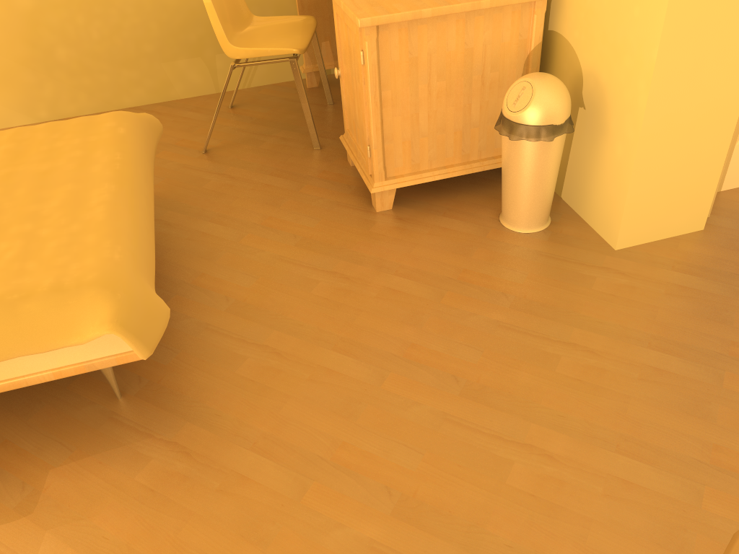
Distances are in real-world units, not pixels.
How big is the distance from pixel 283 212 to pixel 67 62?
1.60m

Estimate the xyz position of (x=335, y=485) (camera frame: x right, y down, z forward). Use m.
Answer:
(-0.08, 0.49, 1.50)

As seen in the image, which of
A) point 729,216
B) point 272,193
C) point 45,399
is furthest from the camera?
point 272,193

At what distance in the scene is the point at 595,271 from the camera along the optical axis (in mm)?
2064

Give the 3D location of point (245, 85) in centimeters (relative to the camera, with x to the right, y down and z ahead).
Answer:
(-68, -105, 350)

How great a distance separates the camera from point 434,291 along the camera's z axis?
204cm

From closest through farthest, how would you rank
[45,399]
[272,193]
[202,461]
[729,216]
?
[202,461] < [45,399] < [729,216] < [272,193]

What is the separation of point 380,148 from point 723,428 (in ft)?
4.48

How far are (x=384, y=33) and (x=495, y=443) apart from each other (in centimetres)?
131

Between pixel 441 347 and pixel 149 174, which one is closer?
pixel 441 347

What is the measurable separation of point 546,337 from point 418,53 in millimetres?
1023

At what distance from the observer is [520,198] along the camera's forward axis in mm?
2180

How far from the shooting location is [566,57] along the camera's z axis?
7.15 ft

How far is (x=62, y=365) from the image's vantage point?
5.17 feet

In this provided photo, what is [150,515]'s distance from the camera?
4.83ft

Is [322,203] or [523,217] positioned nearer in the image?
[523,217]

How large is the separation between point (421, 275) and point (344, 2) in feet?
3.08

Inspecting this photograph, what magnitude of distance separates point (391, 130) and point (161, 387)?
1.16 metres

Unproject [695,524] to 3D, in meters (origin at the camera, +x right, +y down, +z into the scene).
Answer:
(0.70, 0.53, 1.37)

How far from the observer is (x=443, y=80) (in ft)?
7.24

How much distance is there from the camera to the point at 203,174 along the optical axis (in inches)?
108

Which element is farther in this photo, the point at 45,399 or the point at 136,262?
the point at 45,399

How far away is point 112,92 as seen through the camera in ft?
10.9
